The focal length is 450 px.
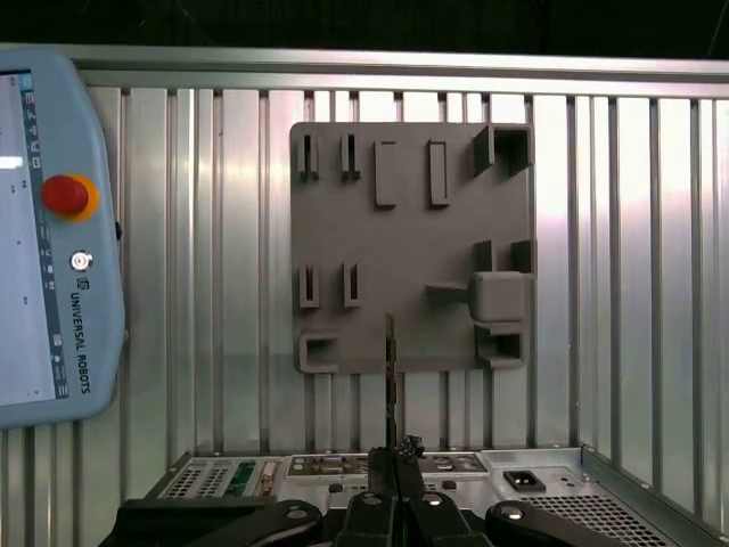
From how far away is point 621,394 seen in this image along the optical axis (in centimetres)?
40.9

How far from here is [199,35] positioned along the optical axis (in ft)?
3.889

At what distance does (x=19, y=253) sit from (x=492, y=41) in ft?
4.122

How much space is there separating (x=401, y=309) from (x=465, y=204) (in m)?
0.108

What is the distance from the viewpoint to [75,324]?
1.141 ft

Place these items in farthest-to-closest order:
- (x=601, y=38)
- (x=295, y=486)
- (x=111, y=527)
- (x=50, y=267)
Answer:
(x=601, y=38)
(x=111, y=527)
(x=50, y=267)
(x=295, y=486)

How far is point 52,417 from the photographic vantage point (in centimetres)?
34.7

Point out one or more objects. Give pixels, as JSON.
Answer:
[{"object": "stick", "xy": [391, 365]}]

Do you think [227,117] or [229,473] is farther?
[227,117]

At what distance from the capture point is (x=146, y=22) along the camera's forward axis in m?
1.177

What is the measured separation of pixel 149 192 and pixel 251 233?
94mm

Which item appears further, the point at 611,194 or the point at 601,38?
the point at 601,38

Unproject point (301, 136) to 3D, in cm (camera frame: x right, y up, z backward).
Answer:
(-5.2, 11.7, -37.0)

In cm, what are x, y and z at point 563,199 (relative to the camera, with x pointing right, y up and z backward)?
(18.0, 7.1, -40.7)

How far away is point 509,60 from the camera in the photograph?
1.331ft

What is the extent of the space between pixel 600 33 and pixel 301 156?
1.285 m

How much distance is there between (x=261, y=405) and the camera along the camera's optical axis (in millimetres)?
392

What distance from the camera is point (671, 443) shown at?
41.1cm
